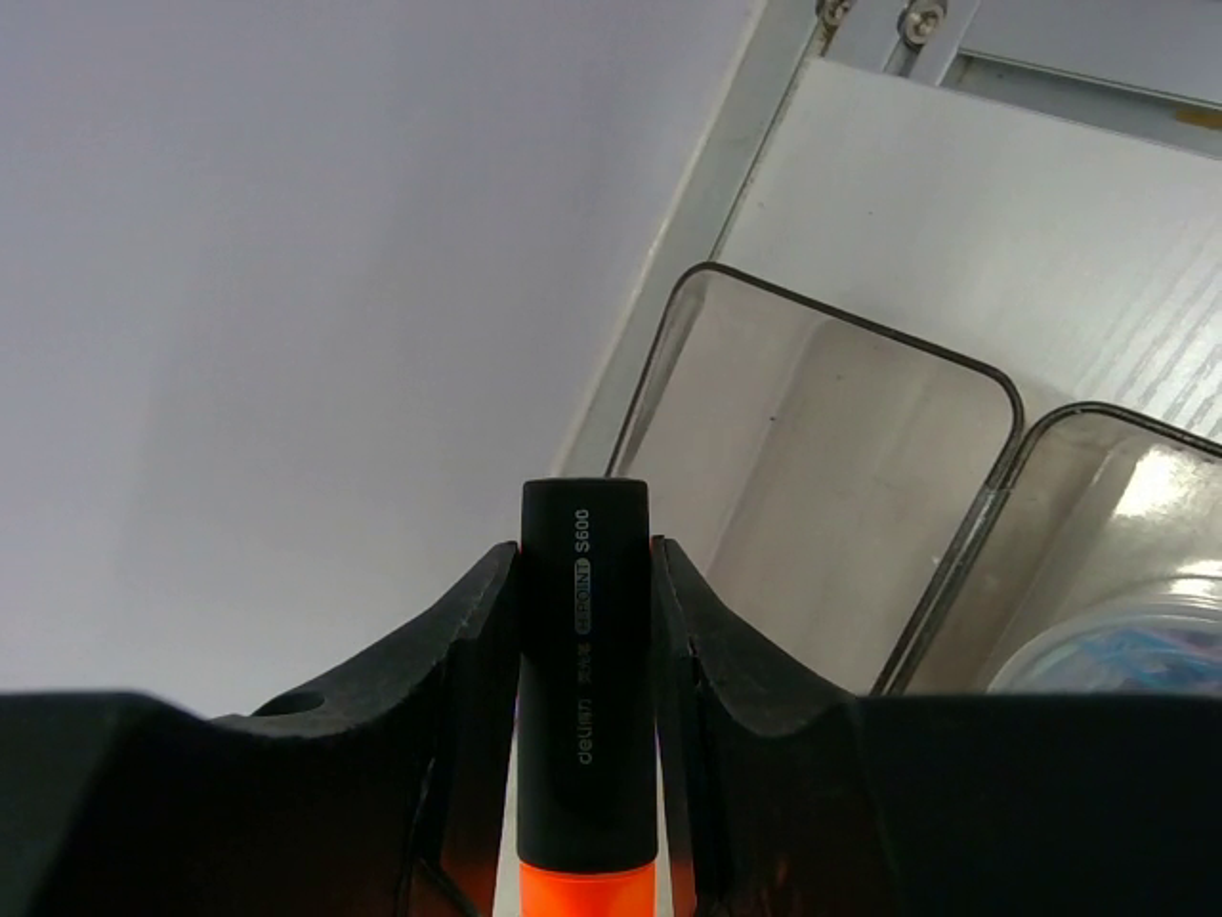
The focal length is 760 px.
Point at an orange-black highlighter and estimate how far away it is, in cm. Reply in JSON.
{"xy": [587, 791], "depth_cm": 12.5}
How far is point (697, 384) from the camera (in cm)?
22.3
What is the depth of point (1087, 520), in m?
0.164
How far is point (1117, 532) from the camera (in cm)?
15.9
